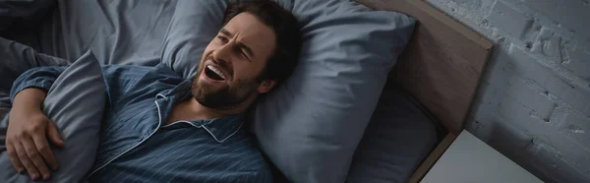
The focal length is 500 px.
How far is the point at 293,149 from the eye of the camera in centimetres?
114

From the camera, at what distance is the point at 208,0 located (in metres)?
1.43

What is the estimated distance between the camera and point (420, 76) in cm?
125

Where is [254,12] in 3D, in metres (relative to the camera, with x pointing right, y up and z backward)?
(-0.10, 0.20, -1.25)

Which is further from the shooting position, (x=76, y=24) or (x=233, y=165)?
(x=76, y=24)

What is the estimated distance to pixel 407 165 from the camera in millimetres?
1202

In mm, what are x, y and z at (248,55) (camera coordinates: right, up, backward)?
(-110, 85, -1178)

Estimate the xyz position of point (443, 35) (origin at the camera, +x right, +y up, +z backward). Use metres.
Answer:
(0.34, 0.13, -1.14)

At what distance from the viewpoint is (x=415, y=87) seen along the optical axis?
4.22 ft

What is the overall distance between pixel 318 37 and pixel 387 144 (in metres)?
0.31

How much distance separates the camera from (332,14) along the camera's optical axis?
1244 mm

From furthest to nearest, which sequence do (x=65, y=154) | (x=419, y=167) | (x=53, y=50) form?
(x=53, y=50)
(x=419, y=167)
(x=65, y=154)

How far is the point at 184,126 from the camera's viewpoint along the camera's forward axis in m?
1.18

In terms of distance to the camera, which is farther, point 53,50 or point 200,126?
point 53,50

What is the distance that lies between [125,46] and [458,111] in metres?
0.95

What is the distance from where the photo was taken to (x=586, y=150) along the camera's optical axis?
1.09 m

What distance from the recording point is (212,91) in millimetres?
1168

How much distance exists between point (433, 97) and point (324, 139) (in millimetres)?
331

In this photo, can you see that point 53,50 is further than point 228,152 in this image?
Yes

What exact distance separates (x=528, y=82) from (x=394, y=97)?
13.0 inches

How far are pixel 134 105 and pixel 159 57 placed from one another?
26cm

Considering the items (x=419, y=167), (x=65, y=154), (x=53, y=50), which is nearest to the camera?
(x=65, y=154)

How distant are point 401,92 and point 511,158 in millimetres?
323
